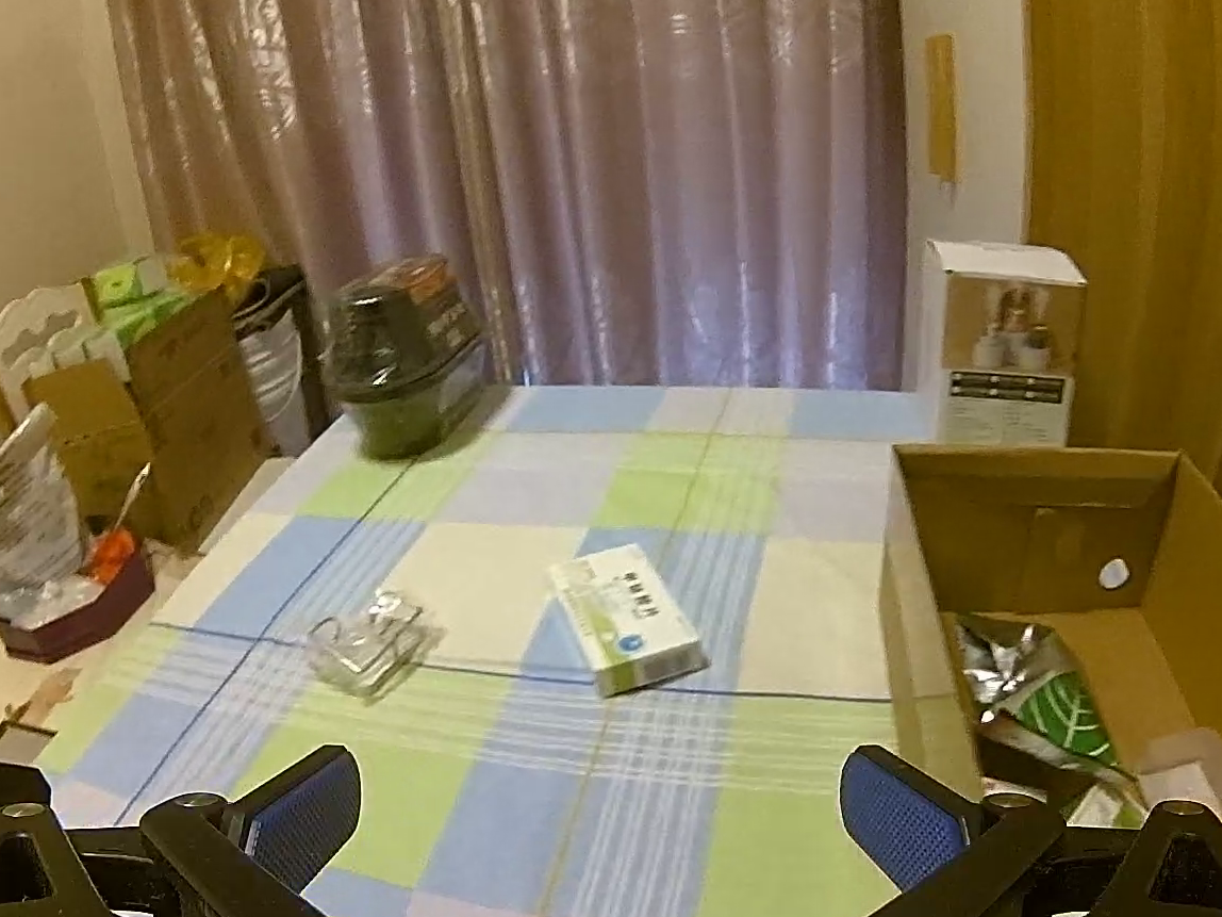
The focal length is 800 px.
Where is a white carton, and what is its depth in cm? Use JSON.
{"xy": [633, 631], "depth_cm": 50.6}
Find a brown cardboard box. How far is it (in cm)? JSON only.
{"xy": [1207, 635], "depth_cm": 38.2}
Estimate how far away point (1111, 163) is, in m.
0.60
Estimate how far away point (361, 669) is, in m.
0.51
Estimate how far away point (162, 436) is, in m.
1.23
